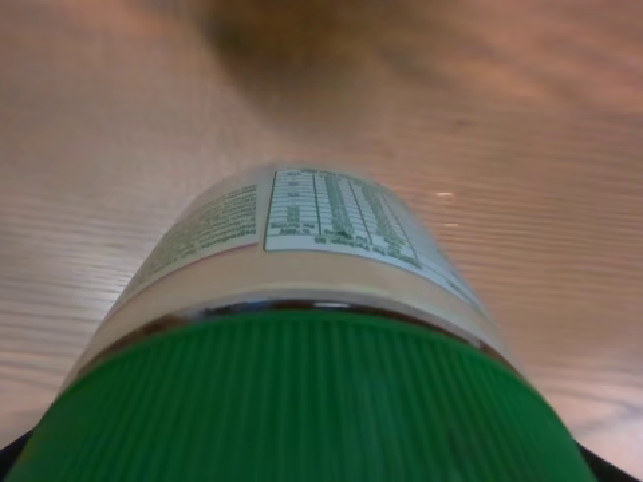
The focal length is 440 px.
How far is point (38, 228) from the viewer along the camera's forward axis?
0.19m

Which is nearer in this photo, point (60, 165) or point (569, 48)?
point (60, 165)

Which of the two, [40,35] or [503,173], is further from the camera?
[503,173]

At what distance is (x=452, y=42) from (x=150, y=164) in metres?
0.15

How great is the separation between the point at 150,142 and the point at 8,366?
13.8 centimetres

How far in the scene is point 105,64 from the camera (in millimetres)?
181

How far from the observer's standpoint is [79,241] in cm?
20.0

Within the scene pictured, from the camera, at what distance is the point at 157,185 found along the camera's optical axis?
0.658 ft

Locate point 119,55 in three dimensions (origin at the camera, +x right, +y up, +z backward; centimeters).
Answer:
(-8.7, 8.0, -18.2)

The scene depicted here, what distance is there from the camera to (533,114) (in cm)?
23.0

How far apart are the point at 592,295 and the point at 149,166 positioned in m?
0.27

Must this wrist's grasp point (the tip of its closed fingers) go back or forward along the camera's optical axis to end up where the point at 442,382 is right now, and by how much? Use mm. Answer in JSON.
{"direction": "back", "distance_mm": 40}

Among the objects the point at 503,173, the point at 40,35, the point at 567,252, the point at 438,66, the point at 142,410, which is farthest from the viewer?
the point at 567,252

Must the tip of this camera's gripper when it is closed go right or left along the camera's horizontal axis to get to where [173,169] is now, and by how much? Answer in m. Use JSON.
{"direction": "left", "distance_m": 0.062}

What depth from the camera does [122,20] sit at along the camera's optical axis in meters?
0.18

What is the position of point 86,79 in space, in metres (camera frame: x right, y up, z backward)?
(-0.102, 0.070, -0.181)

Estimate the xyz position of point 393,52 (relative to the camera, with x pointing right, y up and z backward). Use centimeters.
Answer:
(3.3, 8.8, -20.6)

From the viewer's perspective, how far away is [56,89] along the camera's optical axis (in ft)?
0.59

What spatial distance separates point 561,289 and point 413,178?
12.1 cm

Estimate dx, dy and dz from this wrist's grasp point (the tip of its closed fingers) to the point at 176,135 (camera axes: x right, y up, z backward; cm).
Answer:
(-5.9, 8.2, -10.1)

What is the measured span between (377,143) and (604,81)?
0.406 feet

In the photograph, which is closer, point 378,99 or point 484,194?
point 378,99

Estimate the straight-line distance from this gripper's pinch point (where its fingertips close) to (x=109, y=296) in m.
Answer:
0.15

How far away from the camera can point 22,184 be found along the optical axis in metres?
0.19

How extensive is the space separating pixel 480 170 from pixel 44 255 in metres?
0.22

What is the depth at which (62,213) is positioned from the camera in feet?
0.64

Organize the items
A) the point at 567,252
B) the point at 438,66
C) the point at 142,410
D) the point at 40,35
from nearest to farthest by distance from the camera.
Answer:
the point at 142,410 → the point at 40,35 → the point at 438,66 → the point at 567,252
